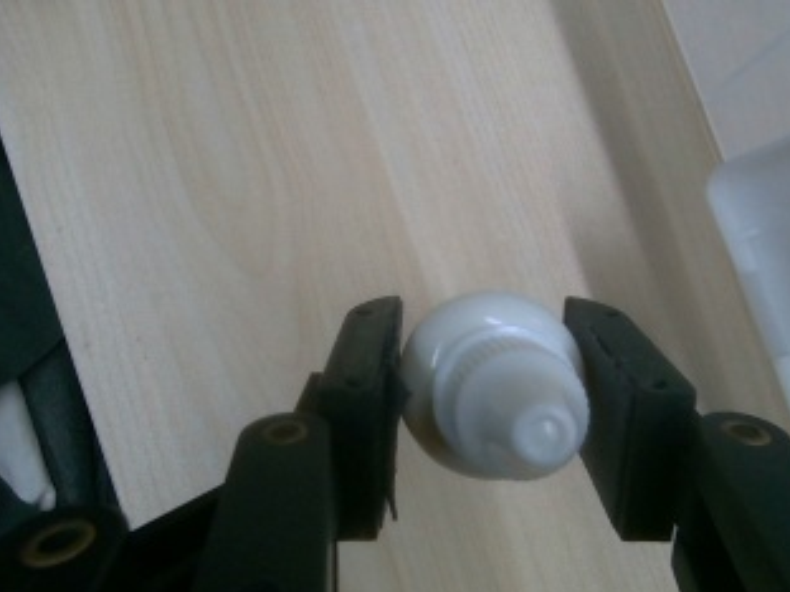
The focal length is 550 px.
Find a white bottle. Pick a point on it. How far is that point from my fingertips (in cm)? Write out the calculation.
Where the fingertips would meet: pixel (473, 335), depth ≈ 11.2 cm
White bottle: pixel (492, 365), depth ≈ 7.7 cm
Ahead = object depth - fingertip depth = 7.7 - 11.2 = -3.5 cm
Right of the fingertips ≈ 0.0 cm
Down from the fingertips ≈ 0.2 cm
Straight-line distance = √(ahead² + right² + down²) = √((-3.5)² + 0.0² + 0.2²) = 3.5 cm
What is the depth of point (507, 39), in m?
0.175
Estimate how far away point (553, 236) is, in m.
0.174
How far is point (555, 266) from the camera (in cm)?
17.4
